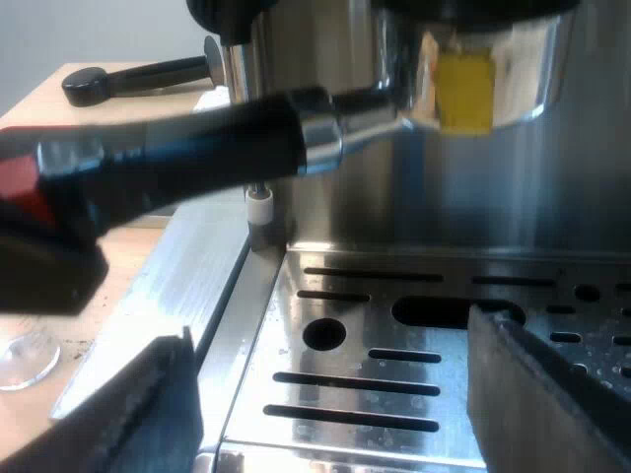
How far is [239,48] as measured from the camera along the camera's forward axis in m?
0.237

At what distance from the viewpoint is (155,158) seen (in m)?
0.170

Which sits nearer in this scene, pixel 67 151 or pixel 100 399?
pixel 100 399

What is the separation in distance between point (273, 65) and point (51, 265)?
131 millimetres

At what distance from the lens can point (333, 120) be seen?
186mm

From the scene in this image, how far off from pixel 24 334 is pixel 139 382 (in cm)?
27.0

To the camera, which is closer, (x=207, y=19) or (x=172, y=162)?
(x=172, y=162)

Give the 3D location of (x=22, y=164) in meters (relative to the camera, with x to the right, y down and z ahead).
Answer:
(-0.082, -0.023, 0.165)

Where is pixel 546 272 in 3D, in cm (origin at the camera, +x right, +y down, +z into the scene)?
(10.2, 1.2, 27.7)

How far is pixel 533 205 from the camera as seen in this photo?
0.274m

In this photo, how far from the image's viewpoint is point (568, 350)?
0.243 meters

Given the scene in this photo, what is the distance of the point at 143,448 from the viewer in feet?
0.279

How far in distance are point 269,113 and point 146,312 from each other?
150 millimetres

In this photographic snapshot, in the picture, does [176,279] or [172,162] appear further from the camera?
[176,279]

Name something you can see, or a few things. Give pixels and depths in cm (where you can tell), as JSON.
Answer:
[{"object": "espresso machine", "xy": [325, 40], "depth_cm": 24.2}, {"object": "drip tray", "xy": [415, 393], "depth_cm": 23.5}, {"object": "steam wand", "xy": [260, 206], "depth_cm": 28.2}, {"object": "table", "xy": [108, 286]}, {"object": "clear glass", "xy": [25, 361]}, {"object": "holder", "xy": [356, 120], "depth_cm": 18.9}]

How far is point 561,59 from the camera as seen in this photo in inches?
6.91

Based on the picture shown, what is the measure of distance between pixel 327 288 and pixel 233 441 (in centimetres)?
8.6

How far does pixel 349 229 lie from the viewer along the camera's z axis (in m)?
0.299
